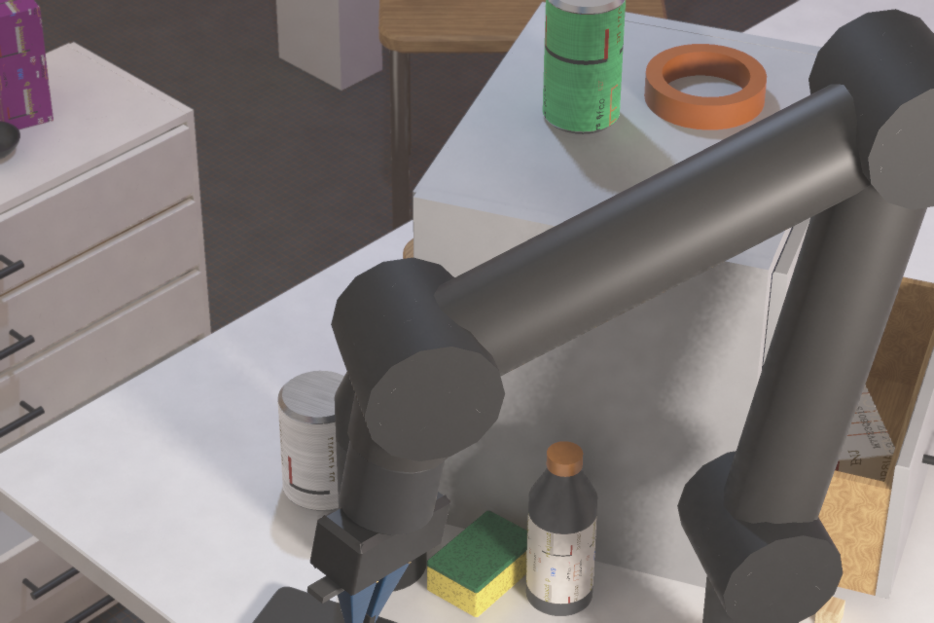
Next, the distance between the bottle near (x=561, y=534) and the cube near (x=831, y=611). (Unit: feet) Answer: 0.8
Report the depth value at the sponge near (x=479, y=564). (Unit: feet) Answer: 6.4
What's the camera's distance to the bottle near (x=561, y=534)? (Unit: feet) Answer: 6.2
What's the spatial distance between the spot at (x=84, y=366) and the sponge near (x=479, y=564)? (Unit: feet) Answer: 3.9
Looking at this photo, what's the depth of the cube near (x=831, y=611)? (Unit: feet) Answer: 6.3
